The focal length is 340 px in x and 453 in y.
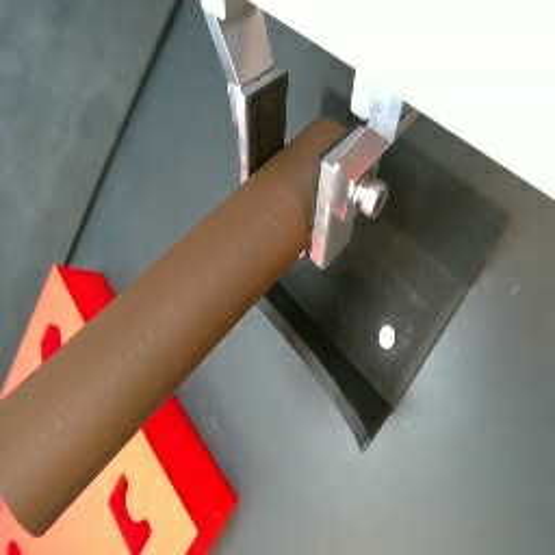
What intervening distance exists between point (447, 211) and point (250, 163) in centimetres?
11.0

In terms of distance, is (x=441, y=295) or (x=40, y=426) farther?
(x=441, y=295)

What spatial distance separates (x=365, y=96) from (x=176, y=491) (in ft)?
0.707

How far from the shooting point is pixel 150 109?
34.4 centimetres

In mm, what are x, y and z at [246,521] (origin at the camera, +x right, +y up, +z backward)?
(-19, -138, -258)

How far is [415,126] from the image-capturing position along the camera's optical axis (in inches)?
8.76

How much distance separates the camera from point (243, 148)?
0.153m

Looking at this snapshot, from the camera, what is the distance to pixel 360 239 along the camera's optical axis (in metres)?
0.226

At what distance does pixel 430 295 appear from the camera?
20.4cm

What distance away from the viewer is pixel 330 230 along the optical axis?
0.135 meters

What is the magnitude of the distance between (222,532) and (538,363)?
23.3 centimetres

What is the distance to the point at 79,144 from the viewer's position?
1.144ft

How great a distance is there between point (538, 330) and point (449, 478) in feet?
0.261

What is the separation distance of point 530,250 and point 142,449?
0.268m

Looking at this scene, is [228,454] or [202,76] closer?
[228,454]

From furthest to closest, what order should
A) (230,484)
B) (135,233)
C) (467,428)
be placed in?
(135,233) → (230,484) → (467,428)

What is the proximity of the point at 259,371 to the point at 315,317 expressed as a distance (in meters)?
0.058

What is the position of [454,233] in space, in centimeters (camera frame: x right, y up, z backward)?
(10.2, 2.0, -18.7)

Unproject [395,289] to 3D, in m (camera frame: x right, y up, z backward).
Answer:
(0.079, -0.004, -0.214)

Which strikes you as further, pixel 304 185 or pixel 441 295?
pixel 441 295

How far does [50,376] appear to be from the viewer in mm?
110

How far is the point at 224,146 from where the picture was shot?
29.6 cm

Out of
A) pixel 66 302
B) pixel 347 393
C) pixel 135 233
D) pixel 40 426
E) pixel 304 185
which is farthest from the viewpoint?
pixel 135 233
